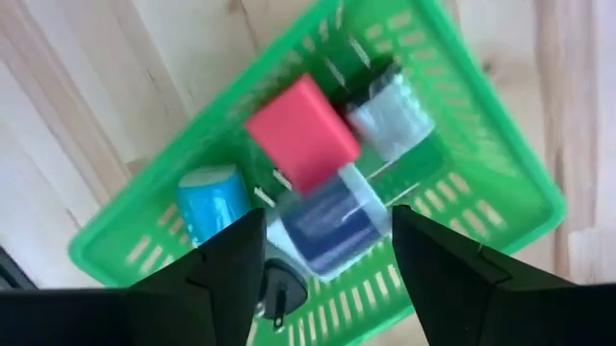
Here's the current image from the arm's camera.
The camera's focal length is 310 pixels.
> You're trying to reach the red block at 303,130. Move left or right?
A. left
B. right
A. left
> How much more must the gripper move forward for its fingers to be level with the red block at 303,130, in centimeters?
1.8 cm
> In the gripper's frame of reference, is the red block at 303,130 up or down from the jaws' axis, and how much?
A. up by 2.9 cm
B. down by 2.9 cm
A. up by 2.9 cm
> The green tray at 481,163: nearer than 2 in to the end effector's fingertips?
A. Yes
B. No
B. No
